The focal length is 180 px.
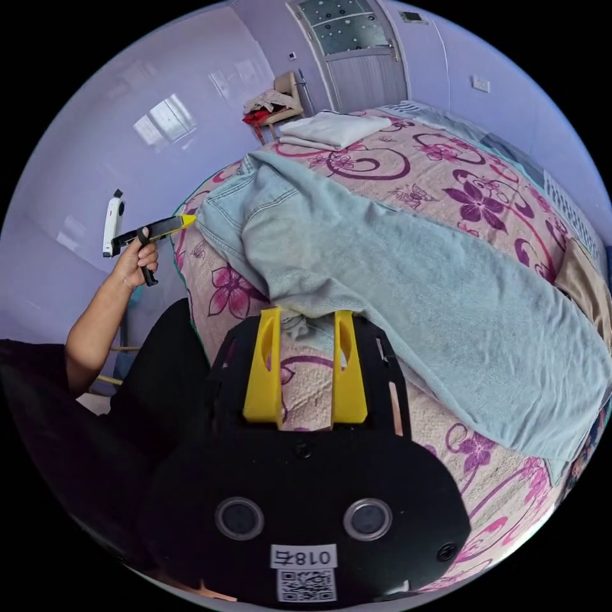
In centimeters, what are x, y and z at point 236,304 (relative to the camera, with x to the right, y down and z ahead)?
(-10.9, -1.3, 25.9)

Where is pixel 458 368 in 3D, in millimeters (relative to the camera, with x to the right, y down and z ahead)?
(171, 62, 159)

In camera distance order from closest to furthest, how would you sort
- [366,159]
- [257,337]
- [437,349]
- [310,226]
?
[257,337], [437,349], [310,226], [366,159]

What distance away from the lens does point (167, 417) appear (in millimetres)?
231

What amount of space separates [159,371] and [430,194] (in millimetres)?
615

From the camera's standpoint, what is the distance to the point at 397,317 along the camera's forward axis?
19.8 centimetres

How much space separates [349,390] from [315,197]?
0.285 metres

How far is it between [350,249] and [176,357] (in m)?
0.357

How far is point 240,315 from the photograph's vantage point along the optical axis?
25.1 cm

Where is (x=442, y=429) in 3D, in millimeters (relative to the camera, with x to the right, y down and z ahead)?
(151, 131, 145)

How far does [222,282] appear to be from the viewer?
28.1 cm

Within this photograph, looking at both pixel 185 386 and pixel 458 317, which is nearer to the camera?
pixel 458 317

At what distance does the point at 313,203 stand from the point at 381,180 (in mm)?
170

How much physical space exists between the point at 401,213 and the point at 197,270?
383mm

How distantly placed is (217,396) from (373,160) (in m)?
0.505

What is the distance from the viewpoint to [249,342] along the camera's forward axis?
0.296 ft

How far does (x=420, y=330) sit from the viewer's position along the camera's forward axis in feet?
0.607

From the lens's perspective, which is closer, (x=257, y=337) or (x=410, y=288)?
(x=257, y=337)

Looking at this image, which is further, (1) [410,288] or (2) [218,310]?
(2) [218,310]

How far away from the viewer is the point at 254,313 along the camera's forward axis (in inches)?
9.64

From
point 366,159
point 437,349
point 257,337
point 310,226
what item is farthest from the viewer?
point 366,159

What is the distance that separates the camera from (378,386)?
0.230ft

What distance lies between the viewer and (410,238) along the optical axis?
0.714ft
